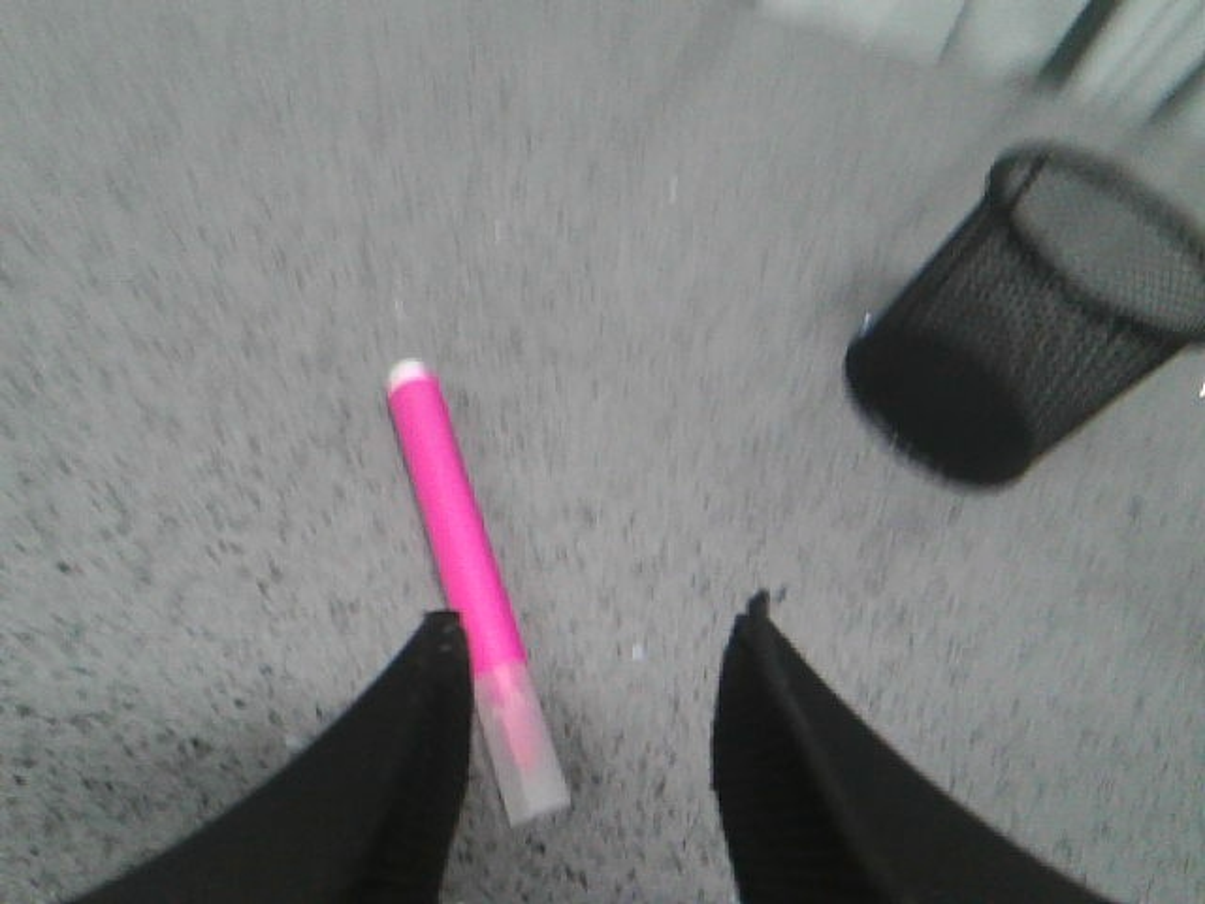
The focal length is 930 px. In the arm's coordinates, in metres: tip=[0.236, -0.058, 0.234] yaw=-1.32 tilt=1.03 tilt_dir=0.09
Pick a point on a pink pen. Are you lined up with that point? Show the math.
Pink pen: pixel (533, 786)
Going straight down, the gripper lands at: (438, 878)
Offset right in the image ≈ 0.020 m
Offset up in the image ≈ 0.020 m
Image right, in the arm's axes = (cos(yaw), sin(yaw)) = (cos(-1.32), sin(-1.32)) = (0.248, -0.969)
Image up, in the arm's axes = (-sin(yaw), cos(yaw)) = (0.969, 0.248)
Move = offset right × image right + offset up × image up = 0.020 × (0.248, -0.969) + 0.020 × (0.969, 0.248) = (0.024, -0.014) m
Target = tip + move = (0.236, -0.058) + (0.024, -0.014) = (0.260, -0.072) m
Length of the move = √(0.024² + (-0.014)²) = 0.028 m
Lined up (within 0.02 m)? 0.028 ≥ 0.02, so no
